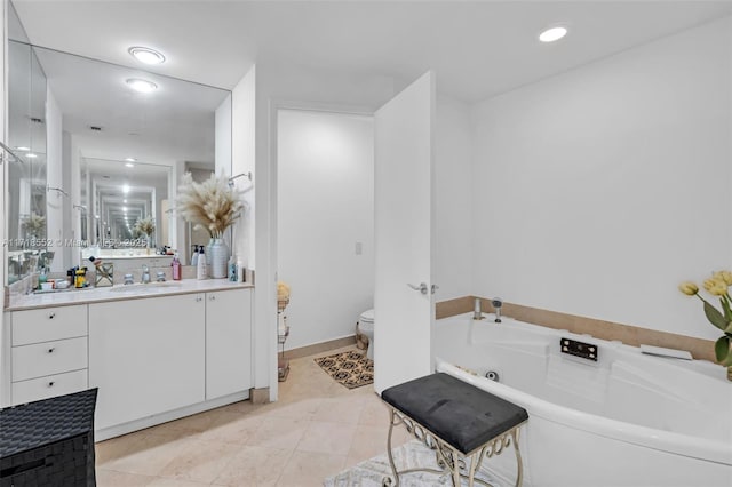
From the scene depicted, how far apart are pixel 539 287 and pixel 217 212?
7.89ft

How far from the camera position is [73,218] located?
2232 millimetres

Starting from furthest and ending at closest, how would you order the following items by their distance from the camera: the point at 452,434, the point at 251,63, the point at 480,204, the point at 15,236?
the point at 480,204
the point at 251,63
the point at 15,236
the point at 452,434

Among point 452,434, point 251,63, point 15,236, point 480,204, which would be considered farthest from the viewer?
point 480,204

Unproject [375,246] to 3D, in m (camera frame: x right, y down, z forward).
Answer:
(0.07, 0.02, 2.57)

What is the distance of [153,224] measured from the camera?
255cm

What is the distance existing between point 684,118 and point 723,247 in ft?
2.42

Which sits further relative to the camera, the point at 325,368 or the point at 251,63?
the point at 325,368

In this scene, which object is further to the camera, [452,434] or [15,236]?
[15,236]

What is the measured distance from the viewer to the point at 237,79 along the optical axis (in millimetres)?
2527

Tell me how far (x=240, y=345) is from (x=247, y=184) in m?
1.12

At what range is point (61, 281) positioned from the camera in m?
2.12

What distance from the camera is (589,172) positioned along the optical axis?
232cm

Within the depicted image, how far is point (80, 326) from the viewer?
1844 millimetres

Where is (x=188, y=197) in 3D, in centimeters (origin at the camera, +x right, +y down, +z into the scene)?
(-125, -33, 244)

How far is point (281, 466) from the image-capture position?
1785mm

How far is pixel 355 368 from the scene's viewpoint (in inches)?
119

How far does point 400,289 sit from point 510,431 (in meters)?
1.04

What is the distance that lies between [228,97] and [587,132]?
260cm

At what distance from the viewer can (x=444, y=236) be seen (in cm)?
287

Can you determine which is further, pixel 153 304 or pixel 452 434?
pixel 153 304

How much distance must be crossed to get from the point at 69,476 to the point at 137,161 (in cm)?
212

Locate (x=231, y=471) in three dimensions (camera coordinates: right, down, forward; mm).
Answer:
(-675, 1146, 1747)
